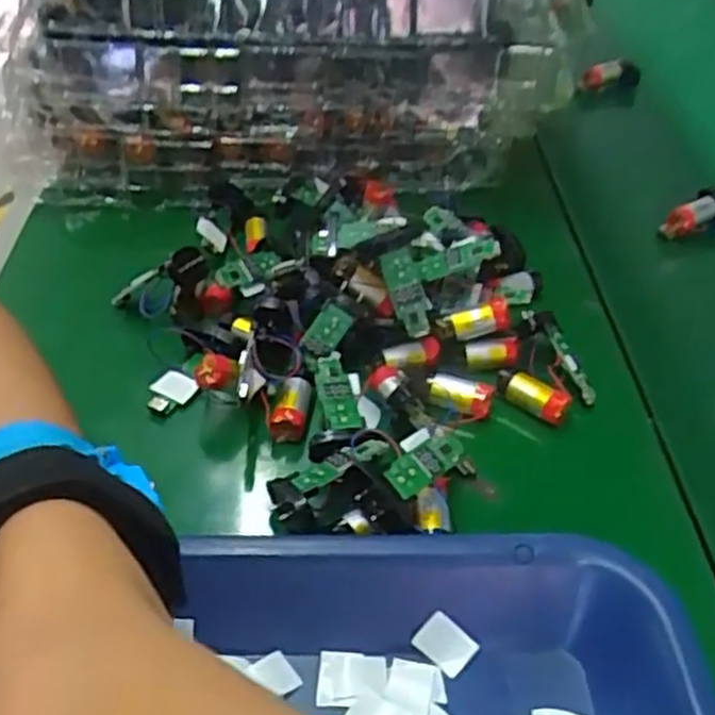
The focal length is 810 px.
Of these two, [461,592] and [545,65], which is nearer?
[461,592]

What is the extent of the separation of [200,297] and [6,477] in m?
0.25

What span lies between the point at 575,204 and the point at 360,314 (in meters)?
0.54

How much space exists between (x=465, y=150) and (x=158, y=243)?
0.21 meters

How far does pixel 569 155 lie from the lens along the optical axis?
781 mm

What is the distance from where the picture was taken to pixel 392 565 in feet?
0.95

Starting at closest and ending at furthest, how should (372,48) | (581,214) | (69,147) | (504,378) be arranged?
1. (504,378)
2. (372,48)
3. (69,147)
4. (581,214)

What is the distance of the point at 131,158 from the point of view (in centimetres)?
49.5

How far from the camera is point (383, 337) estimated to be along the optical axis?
413 mm

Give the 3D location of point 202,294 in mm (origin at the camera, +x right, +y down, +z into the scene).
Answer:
(-82, -33, 429)

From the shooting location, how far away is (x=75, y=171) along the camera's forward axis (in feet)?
1.69

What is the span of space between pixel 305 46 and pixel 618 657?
346mm

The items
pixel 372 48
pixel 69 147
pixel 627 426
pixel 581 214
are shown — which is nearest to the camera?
pixel 372 48

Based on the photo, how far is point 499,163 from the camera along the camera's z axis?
51.6 cm

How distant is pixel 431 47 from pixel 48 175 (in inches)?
9.34

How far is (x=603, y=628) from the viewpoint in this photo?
0.946 ft

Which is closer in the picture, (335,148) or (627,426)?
(335,148)

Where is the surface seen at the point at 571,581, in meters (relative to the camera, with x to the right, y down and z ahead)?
(0.078, 0.081, 0.290)

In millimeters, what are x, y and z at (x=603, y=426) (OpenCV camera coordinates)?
(176, 49, 574)

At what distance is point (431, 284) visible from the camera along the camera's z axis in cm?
41.8

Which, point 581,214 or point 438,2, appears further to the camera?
point 581,214

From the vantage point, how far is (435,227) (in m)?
0.47

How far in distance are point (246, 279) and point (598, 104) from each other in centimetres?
43.8
